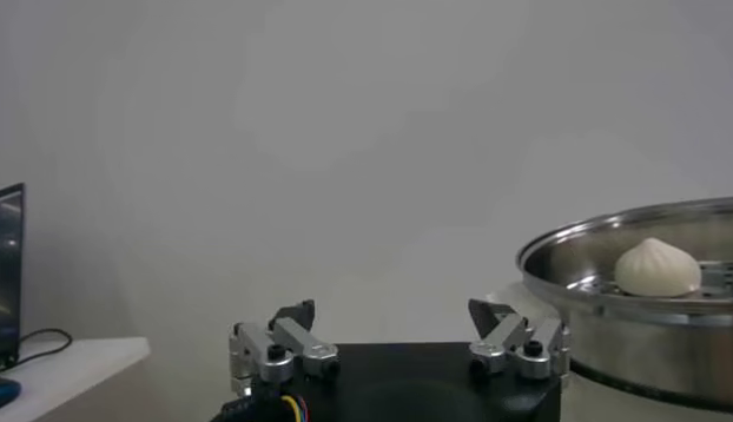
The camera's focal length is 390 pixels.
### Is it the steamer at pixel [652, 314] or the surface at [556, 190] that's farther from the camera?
The surface at [556, 190].

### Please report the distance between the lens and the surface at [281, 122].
0.68 m.

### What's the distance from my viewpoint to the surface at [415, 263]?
0.69 m.

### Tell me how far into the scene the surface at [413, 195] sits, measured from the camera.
0.68 m.

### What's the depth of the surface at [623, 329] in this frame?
0.26 m.

